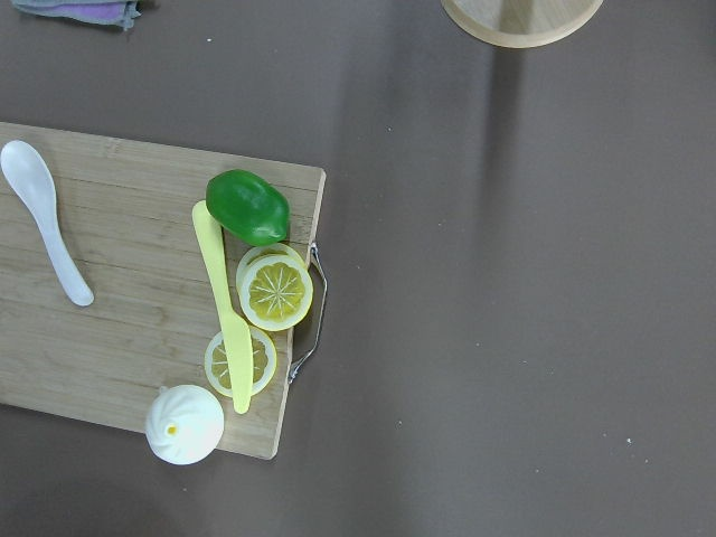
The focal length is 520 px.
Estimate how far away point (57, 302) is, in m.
0.435
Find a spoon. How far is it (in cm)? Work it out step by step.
Position in the image: (26, 170)
Endpoints: (10, 141), (92, 299)
Size in pixels = √((92 − 10)² + (299 − 141)²) = 178 px
Real size ≈ 14.8 cm
Distance from the camera = focal length × real size / size in pixels = 520 × 14.8 / 178 = 43.2 cm
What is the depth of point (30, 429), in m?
0.442
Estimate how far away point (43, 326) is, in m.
0.435
